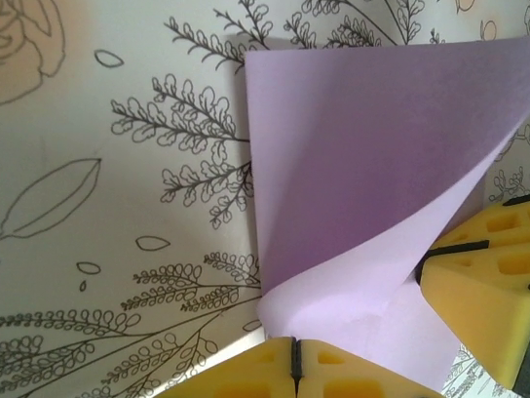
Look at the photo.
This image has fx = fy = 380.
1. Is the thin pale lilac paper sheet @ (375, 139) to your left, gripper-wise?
No
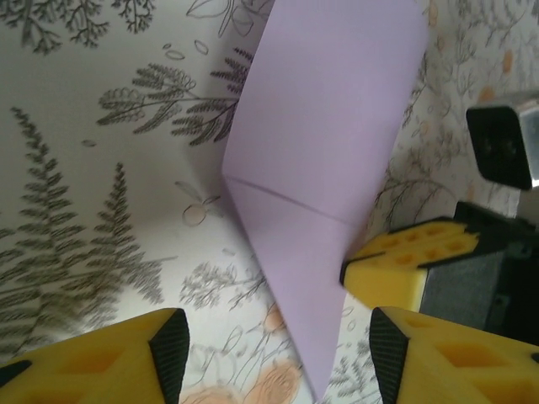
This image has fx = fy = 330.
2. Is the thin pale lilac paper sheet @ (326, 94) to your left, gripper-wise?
No
